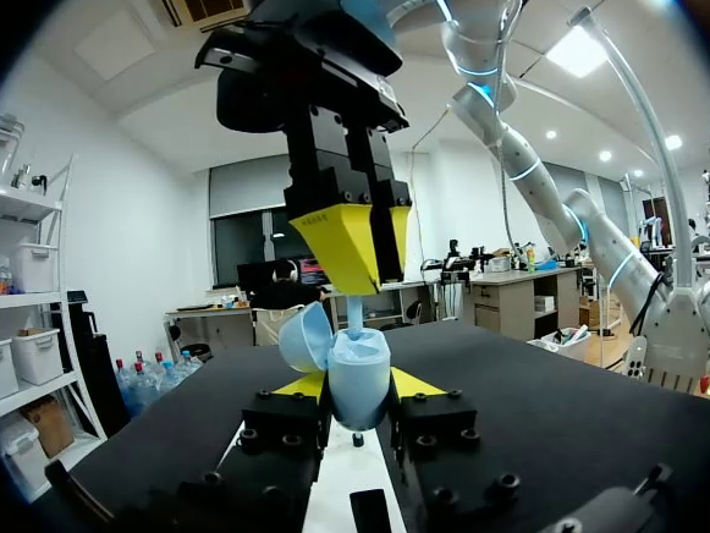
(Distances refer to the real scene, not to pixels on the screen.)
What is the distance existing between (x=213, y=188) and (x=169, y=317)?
1700 mm

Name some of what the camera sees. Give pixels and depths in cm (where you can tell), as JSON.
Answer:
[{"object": "pale earbud", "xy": [356, 314]}, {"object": "light blue earbud case", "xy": [358, 386], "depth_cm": 9.2}]

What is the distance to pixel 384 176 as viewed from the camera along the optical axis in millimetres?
121

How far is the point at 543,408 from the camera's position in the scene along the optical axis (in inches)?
7.72

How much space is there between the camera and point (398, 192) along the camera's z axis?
11.8 cm

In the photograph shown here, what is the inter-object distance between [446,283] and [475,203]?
3.994 feet

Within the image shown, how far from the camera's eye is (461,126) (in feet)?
8.133

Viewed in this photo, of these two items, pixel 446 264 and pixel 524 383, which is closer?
pixel 524 383

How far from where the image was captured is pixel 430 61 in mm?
1437

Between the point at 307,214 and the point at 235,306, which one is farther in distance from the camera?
the point at 235,306

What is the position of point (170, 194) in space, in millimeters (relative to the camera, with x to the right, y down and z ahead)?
(-2112, -832, 2314)

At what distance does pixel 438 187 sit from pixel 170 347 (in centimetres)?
358.0

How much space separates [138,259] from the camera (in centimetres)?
174.1

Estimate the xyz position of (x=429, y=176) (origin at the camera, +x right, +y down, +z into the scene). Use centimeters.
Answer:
(95.2, -115.8, 307.2)

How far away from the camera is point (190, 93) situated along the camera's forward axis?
4.392ft

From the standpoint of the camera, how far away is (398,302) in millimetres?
2708

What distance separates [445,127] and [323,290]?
2267mm
